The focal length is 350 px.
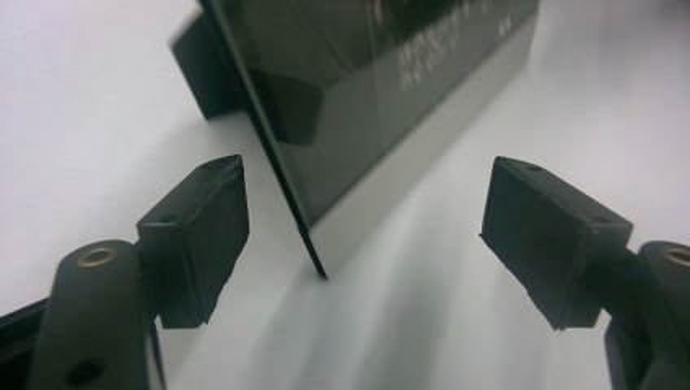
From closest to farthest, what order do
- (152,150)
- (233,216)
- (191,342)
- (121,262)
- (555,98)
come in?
1. (121,262)
2. (233,216)
3. (191,342)
4. (152,150)
5. (555,98)

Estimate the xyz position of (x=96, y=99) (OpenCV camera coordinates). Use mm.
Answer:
(-122, -47, 172)

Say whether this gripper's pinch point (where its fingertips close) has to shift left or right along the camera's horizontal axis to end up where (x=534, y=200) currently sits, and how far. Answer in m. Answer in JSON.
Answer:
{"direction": "right", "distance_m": 0.040}

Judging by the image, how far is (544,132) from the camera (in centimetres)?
16.7

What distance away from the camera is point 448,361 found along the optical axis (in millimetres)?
113

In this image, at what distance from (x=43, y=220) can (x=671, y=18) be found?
349 millimetres

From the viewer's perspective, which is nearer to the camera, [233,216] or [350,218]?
[233,216]

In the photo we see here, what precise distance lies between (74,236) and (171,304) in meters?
0.090

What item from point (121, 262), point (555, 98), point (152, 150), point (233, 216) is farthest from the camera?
point (555, 98)

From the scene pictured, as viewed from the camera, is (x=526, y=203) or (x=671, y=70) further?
(x=671, y=70)

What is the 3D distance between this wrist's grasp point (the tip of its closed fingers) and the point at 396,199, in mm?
42

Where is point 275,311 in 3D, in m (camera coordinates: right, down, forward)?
(-0.024, 0.040, 0.121)

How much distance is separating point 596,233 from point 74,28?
267 millimetres

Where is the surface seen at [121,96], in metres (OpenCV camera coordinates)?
(-0.111, -0.049, 0.174)

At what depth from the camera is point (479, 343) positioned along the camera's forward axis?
116 millimetres

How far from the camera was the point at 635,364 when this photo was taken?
0.061m

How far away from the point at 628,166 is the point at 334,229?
13.7 cm

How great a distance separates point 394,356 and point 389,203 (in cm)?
5.8

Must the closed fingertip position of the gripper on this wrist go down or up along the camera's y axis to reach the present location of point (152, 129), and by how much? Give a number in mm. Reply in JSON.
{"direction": "up", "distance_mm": 26}

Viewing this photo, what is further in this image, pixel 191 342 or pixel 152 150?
pixel 152 150

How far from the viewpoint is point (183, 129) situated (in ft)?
0.537

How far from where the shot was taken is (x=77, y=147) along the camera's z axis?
0.157 m

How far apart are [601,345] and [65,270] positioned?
151 millimetres

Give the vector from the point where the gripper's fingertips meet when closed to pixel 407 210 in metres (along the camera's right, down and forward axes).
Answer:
(0.021, 0.011, 0.035)

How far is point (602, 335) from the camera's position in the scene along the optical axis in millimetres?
117

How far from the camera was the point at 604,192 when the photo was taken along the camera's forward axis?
5.88 inches

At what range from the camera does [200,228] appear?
0.249 feet
